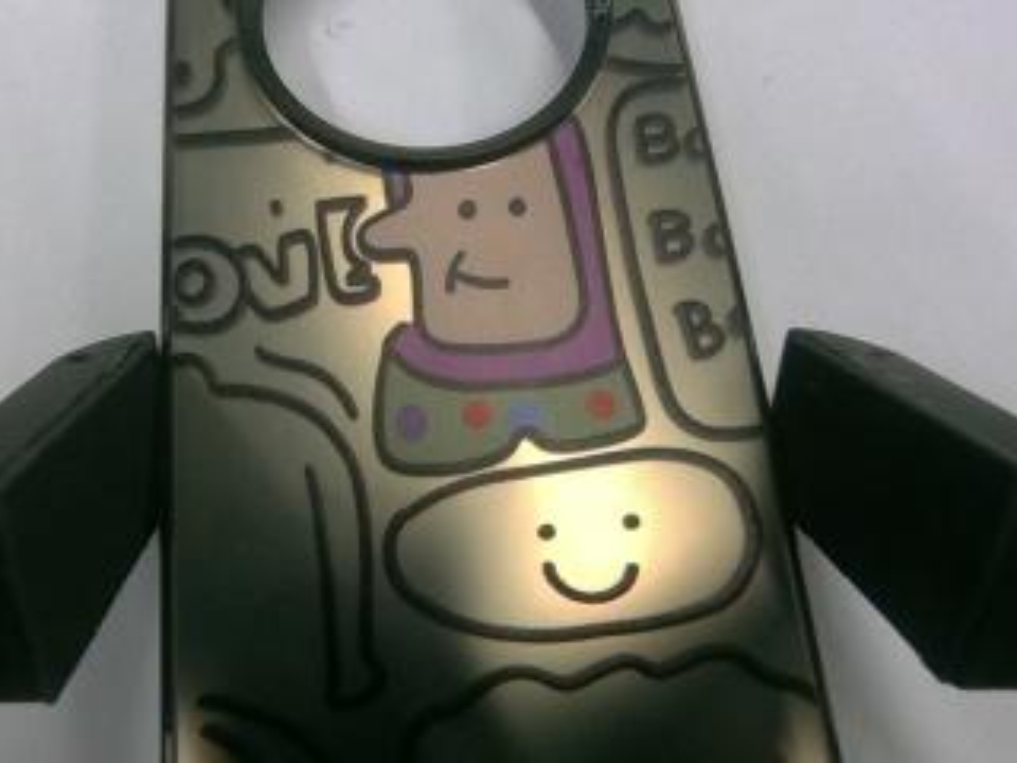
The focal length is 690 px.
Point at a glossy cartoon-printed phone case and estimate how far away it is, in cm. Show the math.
Position in the image: (481, 580)
Endpoints: (173, 381), (754, 381)
Size in pixels = 754 - 173 = 581 px
Actual size ≈ 7.5 cm
Depth = focal length * actual size / size in pixels = 690 * 7.5 / 581 = 8.9 cm
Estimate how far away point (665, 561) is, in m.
0.084
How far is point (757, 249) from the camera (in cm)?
10.6
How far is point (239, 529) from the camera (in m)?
0.084
